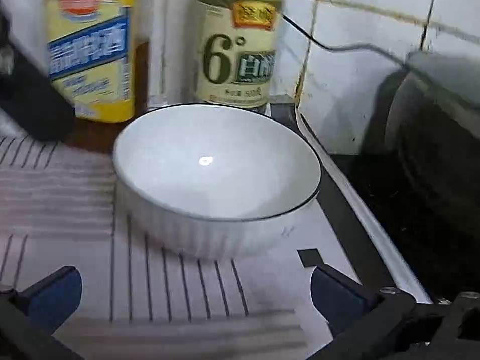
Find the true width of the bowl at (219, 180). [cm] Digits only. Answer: 10.3
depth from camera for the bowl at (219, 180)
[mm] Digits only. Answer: 251
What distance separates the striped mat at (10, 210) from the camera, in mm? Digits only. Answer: 237
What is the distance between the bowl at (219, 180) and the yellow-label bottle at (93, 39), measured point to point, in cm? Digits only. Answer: 13.3
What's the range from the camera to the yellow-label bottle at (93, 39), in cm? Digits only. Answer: 24.4
